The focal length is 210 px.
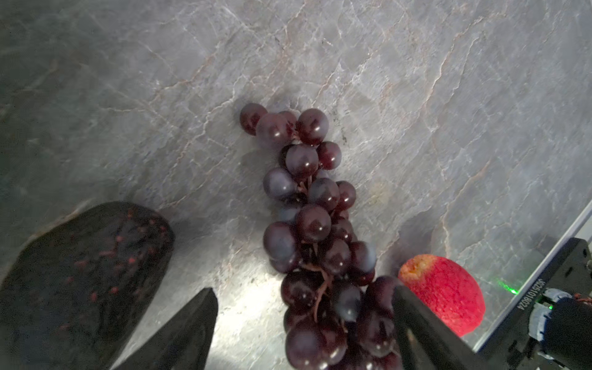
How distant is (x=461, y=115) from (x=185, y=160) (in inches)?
9.00

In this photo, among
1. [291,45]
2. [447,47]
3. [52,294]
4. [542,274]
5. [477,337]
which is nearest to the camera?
[52,294]

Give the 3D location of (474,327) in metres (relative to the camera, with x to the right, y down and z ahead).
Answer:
(0.115, 0.089, 0.136)

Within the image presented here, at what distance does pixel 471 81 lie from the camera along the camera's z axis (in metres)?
0.189

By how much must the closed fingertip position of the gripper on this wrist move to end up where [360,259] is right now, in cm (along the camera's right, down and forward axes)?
(3.4, -1.2, 1.9)

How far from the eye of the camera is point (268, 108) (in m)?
0.139

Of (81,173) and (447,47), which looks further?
(447,47)

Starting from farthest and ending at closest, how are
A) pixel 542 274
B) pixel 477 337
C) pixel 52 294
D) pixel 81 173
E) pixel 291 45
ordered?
pixel 542 274 > pixel 477 337 > pixel 291 45 > pixel 81 173 > pixel 52 294

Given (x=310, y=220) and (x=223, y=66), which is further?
(x=223, y=66)

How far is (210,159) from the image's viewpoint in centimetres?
13.1

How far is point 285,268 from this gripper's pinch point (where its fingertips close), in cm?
1.9

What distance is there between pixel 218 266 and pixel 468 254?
22.6cm

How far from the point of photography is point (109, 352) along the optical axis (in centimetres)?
8.7

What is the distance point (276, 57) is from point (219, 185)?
0.288ft

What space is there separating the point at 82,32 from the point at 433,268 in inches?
9.82

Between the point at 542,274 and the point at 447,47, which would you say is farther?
the point at 542,274

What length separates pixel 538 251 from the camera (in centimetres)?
23.2

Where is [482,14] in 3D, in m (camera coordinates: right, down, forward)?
(0.166, -0.142, 0.188)

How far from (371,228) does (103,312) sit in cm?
16.1

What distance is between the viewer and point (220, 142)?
0.434 ft

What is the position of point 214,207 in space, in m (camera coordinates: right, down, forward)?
(-0.054, 0.015, 0.134)

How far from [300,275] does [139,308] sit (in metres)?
0.076

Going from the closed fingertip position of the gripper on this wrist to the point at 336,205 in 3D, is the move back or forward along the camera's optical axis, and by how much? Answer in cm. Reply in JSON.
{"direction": "forward", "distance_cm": 2.5}

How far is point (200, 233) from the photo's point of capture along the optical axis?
0.434ft

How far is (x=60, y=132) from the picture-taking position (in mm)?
110

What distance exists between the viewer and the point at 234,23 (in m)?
0.131

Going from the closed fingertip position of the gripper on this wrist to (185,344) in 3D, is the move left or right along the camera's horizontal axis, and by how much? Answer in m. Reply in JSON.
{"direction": "left", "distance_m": 0.040}
